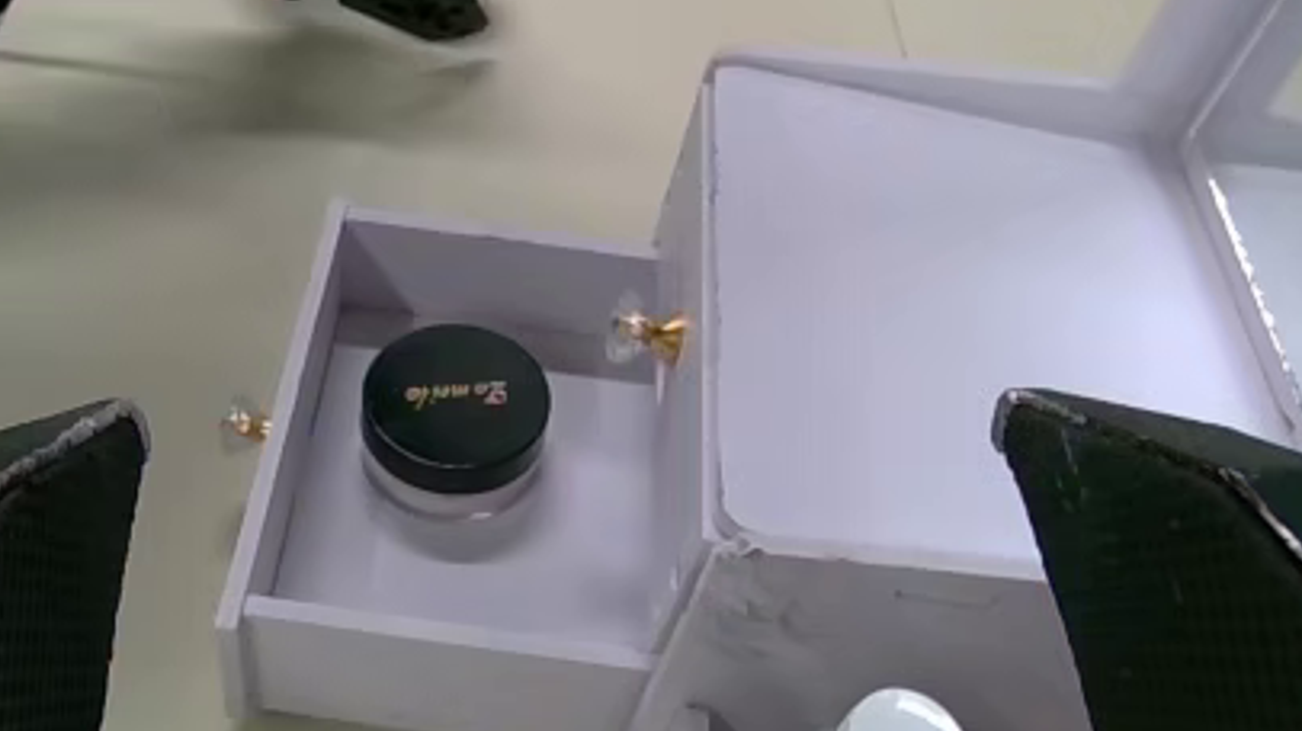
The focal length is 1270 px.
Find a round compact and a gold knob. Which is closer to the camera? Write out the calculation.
Round compact: at (453, 415), depth ≈ 33.9 cm
Gold knob: at (633, 331), depth ≈ 29.8 cm
Comparison: 29.8 < 33.9
Answer: gold knob
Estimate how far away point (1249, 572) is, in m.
0.073
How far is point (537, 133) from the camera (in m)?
0.482
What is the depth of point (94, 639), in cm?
8.9
